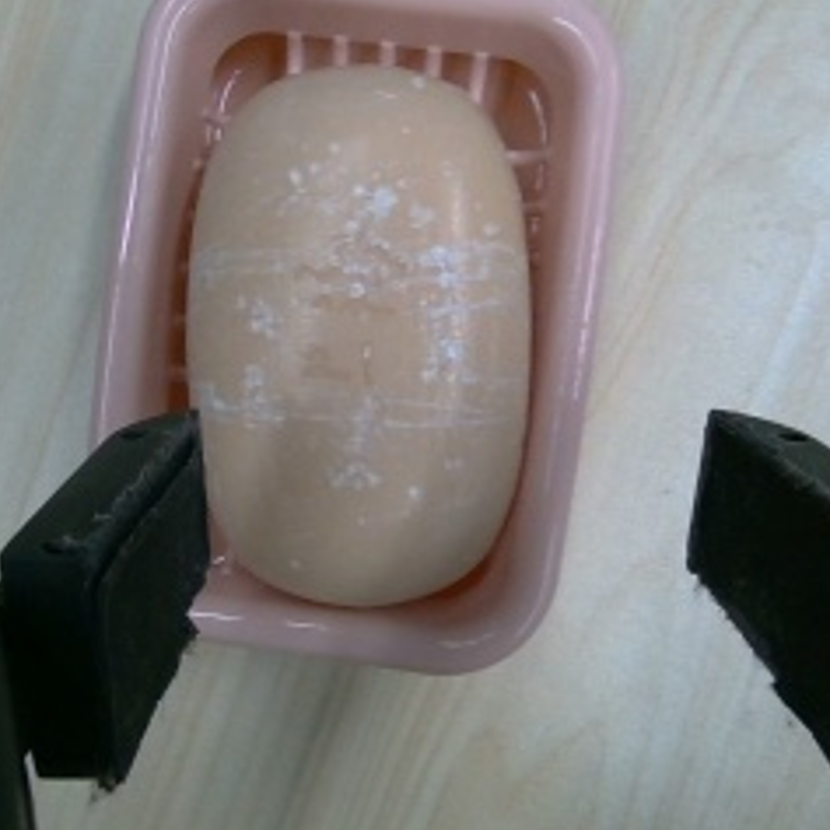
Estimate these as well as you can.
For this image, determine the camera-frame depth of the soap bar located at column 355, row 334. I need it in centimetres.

12

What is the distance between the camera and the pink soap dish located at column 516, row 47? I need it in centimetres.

13

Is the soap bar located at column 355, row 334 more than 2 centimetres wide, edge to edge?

yep

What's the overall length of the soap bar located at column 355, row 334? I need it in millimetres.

88

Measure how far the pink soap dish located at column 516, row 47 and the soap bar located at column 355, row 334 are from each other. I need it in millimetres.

61

